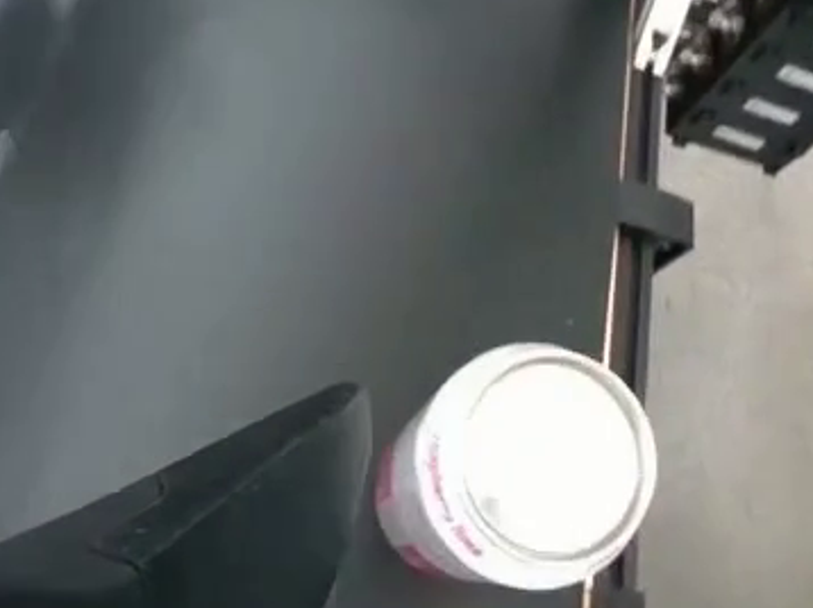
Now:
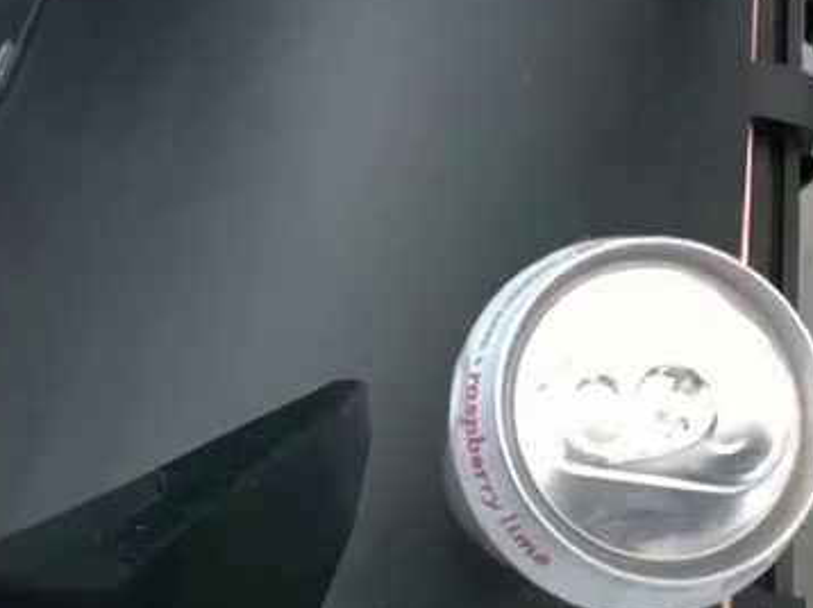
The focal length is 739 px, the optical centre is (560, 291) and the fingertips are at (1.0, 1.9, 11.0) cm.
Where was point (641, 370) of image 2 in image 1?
[545, 443]
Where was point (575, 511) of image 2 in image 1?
[501, 522]
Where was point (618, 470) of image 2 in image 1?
[530, 495]
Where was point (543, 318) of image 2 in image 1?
[484, 400]
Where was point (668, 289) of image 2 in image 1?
[564, 384]
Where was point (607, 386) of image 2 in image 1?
[523, 446]
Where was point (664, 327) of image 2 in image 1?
[559, 410]
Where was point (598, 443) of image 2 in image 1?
[517, 478]
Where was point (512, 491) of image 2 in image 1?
[462, 509]
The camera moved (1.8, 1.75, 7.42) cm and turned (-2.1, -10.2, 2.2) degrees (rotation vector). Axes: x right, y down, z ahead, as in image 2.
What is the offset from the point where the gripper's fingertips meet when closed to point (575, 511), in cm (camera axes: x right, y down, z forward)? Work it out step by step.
Match in image 1: (501, 522)
Lens distortion: small
With the camera's turn undone = (501, 522) rotated by (2.1, 10.2, -2.2) degrees = (641, 493)
Parallax in x = 641 - 575 = 66 px
Pixels from centre = 641 - 560 = 81 px
Depth = (focal length * move right - pixels from centre * move ahead) / parallax = (739 * 1.8 - 81 * 7.42) / 66 = (1330.2 - 601.02) / 66 = 729.18 / 66 = 11.0 cm
Right of the camera = (x - centre x) * depth / focal length = (575 - 560) * 11.0 / 739 = 0.2 cm
Down from the camera = (y - centre y) * depth / focal length = (511 - 291) * 11.0 / 739 = 3.3 cm
Offset = (right, down, depth) - fingertips = (0.2, 3.3, 11.0) - (1.0, 1.9, 11.0) = (-0.8, 1.4, 0.0) cm
Would the fingertips close on that exact spot? maybe
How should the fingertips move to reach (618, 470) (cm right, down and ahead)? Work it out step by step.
Match in image 1: (530, 495)
Lens distortion: small
With the camera's turn undone = (530, 495) rotated by (2.1, 10.2, -2.2) degrees = (669, 466)
Parallax in x = 669 - 618 = 51 px
Pixels from centre = 669 - 560 = 109 px
Depth = (focal length * move right - pixels from centre * move ahead) / parallax = (739 * 1.8 - 109 * 7.42) / 51 = (1330.2 - 808.78) / 51 = 521.42 / 51 = 10.2 cm
Right of the camera = (x - centre x) * depth / focal length = (618 - 560) * 10.2 / 739 = 0.8 cm
Down from the camera = (y - centre y) * depth / focal length = (470 - 291) * 10.2 / 739 = 2.5 cm
Offset = (right, down, depth) - fingertips = (0.8, 2.5, 10.2) - (1.0, 1.9, 11.0) = (-0.2, 0.6, -0.8) cm
Would the fingertips close on that exact spot? yes
